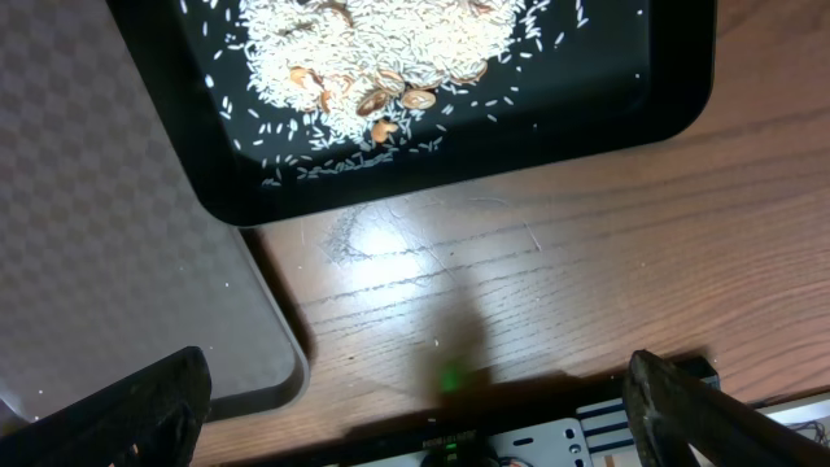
> Robot self-check: advance 3 inches in gripper direction; still short of the black tray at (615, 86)? Write 1 for yes and 0 for no.
1
> Right or left: which way to slide the gripper toward the black tray?
right
> The black tray: how far above or below the gripper axis, as the wrist camera sees it? Give it in inches. Just the number. Use signs: + is down.
-1.9
